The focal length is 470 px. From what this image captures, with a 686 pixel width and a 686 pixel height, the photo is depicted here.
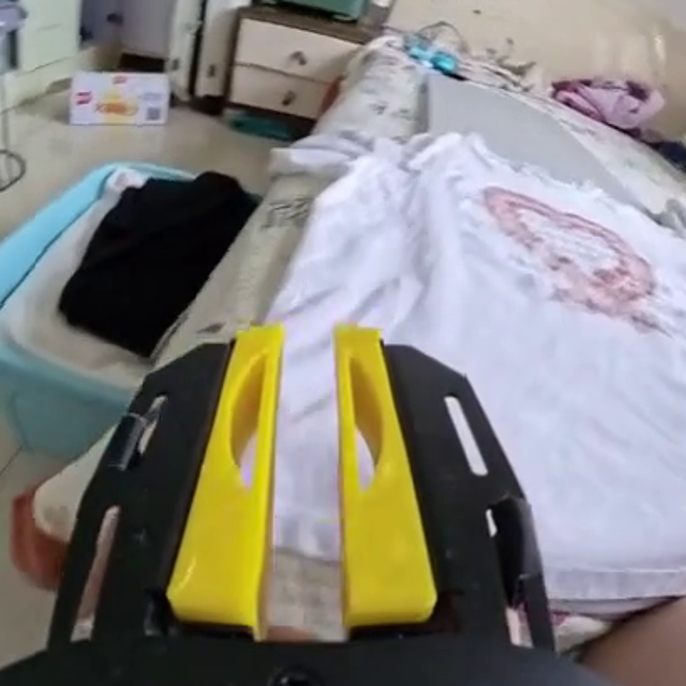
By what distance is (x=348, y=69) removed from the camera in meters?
1.761

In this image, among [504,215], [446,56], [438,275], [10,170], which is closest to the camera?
[438,275]

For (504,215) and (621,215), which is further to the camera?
(621,215)

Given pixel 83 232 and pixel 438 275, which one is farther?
pixel 83 232

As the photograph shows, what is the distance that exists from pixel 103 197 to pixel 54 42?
69.42 inches

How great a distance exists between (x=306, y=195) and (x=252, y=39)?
1.740 m

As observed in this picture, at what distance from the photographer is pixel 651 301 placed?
0.511 meters

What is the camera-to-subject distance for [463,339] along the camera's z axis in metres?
0.328

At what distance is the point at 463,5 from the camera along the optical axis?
2.008 m

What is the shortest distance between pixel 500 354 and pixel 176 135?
78.18 inches

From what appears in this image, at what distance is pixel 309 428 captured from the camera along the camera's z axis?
0.859 ft

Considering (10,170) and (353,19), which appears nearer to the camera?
(10,170)

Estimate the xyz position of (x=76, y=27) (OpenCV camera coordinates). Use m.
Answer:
(-1.391, -1.658, 1.874)

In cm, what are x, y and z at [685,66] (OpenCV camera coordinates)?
(196.2, -150.1, 195.1)

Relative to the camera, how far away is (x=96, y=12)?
2.223 metres

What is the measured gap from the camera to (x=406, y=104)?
1069 millimetres

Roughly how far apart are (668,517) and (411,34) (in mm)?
2282

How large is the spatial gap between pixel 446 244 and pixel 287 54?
182.6cm

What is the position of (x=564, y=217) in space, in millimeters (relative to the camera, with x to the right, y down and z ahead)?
(340, -187, 658)

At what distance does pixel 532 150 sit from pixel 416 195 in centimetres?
65.5

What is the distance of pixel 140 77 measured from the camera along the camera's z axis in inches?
68.27

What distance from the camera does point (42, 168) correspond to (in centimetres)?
143.1

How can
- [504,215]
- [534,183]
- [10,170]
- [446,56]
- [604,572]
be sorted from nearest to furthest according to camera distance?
[604,572]
[504,215]
[534,183]
[10,170]
[446,56]
